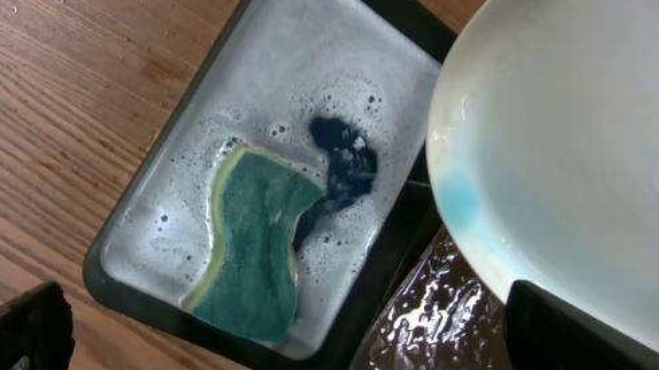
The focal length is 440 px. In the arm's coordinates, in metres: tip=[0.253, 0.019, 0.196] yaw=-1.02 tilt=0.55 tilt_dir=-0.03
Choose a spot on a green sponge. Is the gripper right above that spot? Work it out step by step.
Green sponge: at (254, 244)
Spot straight below the gripper: (187, 199)
Error right in the image ~ 0.041 m
Error up in the image ~ -0.030 m
Image right, in the arm's axes = (cos(yaw), sin(yaw)) = (cos(-1.02), sin(-1.02)) = (0.523, -0.852)
Image up, in the arm's axes = (-sin(yaw), cos(yaw)) = (0.852, 0.523)
Move = error right * image right + error up * image up = 0.041 * (0.523, -0.852) + (-0.030) * (0.852, 0.523) = (-0.004, -0.051) m
New position = tip + move = (0.253, 0.019) + (-0.004, -0.051) = (0.249, -0.032) m
Distance to move = sqrt((-0.004)**2 + (-0.051)**2) = 0.051 m
Lined up (within 0.02 m)? 0.051 >= 0.02, so no
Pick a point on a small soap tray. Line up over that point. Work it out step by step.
Small soap tray: at (146, 197)
Spot straight below the gripper: (187, 199)
Error right in the image ~ -0.027 m
Error up in the image ~ 0.001 m
Image right, in the arm's axes = (cos(yaw), sin(yaw)) = (cos(-1.02), sin(-1.02)) = (0.523, -0.852)
Image up, in the arm's axes = (-sin(yaw), cos(yaw)) = (0.852, 0.523)
Move = error right * image right + error up * image up = -0.027 * (0.523, -0.852) + 0.001 * (0.852, 0.523) = (-0.013, 0.024) m
New position = tip + move = (0.253, 0.019) + (-0.013, 0.024) = (0.240, 0.043) m
Distance to move = sqrt((-0.013)**2 + 0.024**2) = 0.027 m
Already lined up (within 0.02 m)? 0.027 >= 0.02, so no
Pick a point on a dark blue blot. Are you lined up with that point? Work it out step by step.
Dark blue blot: at (341, 164)
Spot straight below the gripper: (187, 199)
Error right in the image ~ 0.112 m
Error up in the image ~ 0.023 m
Image right, in the arm's axes = (cos(yaw), sin(yaw)) = (cos(-1.02), sin(-1.02)) = (0.523, -0.852)
Image up, in the arm's axes = (-sin(yaw), cos(yaw)) = (0.852, 0.523)
Move = error right * image right + error up * image up = 0.112 * (0.523, -0.852) + 0.023 * (0.852, 0.523) = (0.078, -0.083) m
New position = tip + move = (0.253, 0.019) + (0.078, -0.083) = (0.331, -0.064) m
Distance to move = sqrt(0.078**2 + (-0.083)**2) = 0.114 m
Lined up (within 0.02 m)? 0.114 >= 0.02, so no
